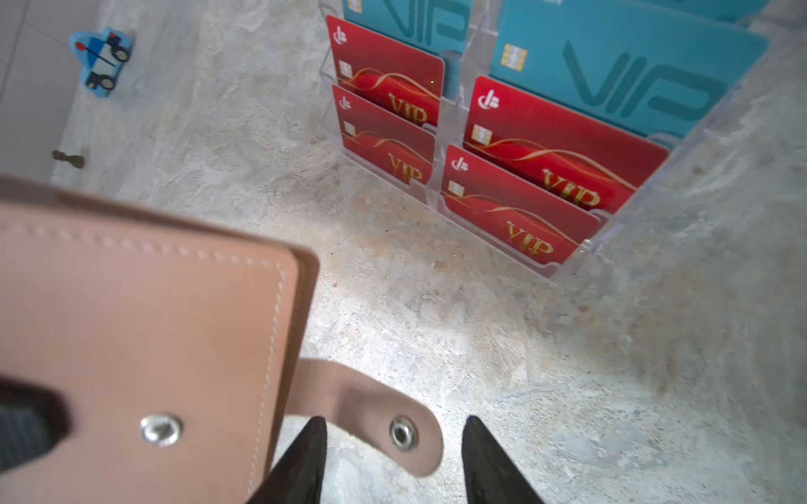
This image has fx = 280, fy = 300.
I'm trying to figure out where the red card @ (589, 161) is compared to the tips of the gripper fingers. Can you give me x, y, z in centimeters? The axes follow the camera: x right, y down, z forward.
9.3, -9.8, 3.5
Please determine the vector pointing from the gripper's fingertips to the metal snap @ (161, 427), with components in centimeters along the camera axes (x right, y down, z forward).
-5.6, -1.4, -2.4
